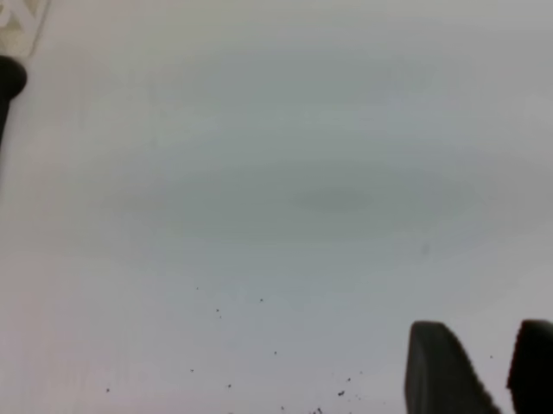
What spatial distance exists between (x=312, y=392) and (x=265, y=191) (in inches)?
5.56

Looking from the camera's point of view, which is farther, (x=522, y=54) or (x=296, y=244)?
(x=522, y=54)

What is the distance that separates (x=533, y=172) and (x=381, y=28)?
0.547 feet

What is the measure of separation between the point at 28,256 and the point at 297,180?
0.194 metres

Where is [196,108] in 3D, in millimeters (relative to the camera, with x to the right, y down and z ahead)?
(-55, -89, 409)

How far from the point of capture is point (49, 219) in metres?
0.373

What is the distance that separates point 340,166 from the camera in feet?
1.266

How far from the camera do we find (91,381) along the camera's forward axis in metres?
0.328

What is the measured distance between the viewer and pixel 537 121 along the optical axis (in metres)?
0.399

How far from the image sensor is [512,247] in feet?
1.181

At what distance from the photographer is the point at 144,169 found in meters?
0.388

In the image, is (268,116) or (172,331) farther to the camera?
(268,116)

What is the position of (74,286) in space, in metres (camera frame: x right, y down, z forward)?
(-0.128, 0.043, 0.353)

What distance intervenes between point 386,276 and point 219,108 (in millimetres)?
180

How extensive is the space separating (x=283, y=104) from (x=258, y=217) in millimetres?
98

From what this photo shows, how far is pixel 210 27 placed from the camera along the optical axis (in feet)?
1.445

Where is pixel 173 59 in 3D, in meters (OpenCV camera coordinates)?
(-0.076, -0.133, 0.428)

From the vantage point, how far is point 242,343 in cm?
33.6

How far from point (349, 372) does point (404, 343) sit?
1.57 inches

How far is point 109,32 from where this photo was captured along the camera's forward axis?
441 millimetres
